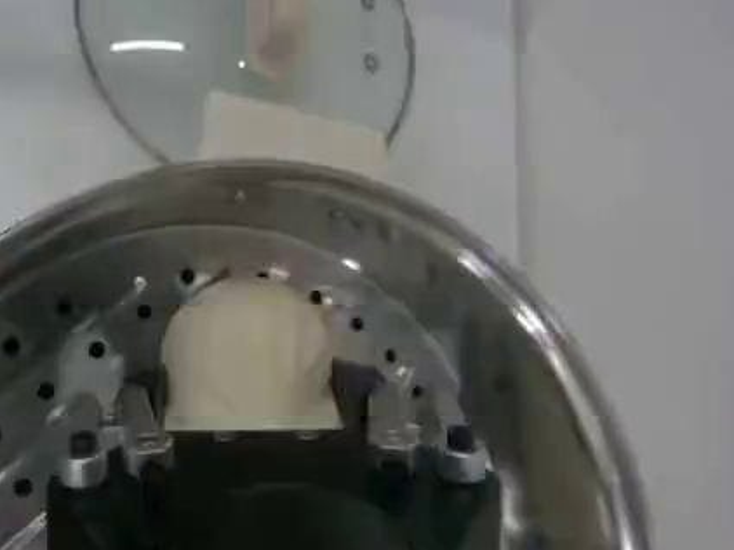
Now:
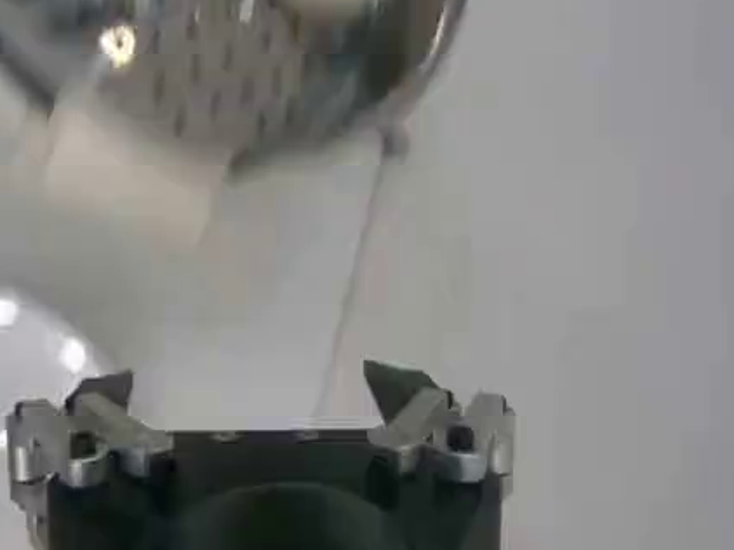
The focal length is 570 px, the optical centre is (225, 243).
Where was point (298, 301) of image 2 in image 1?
out of view
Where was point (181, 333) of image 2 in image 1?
out of view
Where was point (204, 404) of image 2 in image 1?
out of view
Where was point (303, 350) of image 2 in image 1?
out of view
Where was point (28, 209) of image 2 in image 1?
out of view
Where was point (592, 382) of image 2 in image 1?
out of view
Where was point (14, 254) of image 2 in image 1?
out of view
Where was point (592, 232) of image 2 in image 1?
out of view
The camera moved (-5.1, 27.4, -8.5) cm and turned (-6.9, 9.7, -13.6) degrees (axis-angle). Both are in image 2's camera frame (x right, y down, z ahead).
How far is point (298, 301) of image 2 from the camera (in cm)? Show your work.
Match in image 1: out of view, so can't triangulate
Depth ≈ 54.6 cm
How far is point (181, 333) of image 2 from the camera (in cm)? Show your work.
Match in image 1: out of view, so can't triangulate
Depth ≈ 48.8 cm
